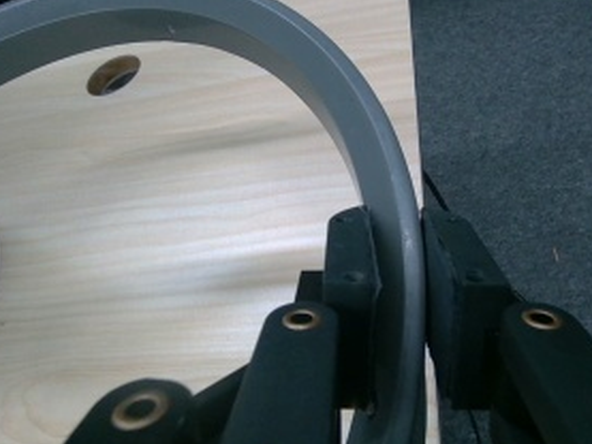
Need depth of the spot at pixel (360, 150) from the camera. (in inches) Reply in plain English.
The spot at pixel (360, 150) has a depth from the camera of 4.3 in.
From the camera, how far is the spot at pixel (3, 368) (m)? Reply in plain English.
In this image, the depth of the spot at pixel (3, 368) is roughly 0.278 m.
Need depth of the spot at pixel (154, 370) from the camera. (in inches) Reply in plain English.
From the lens, the spot at pixel (154, 370) is about 9.6 in away.
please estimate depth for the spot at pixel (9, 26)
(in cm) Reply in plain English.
From where the picture was taken, the spot at pixel (9, 26) is about 17.5 cm away.
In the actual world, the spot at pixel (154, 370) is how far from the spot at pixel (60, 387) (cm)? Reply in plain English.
Straight-line distance, the spot at pixel (154, 370) to the spot at pixel (60, 387): 5.4 cm.
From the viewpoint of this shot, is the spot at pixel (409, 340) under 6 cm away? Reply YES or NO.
NO.
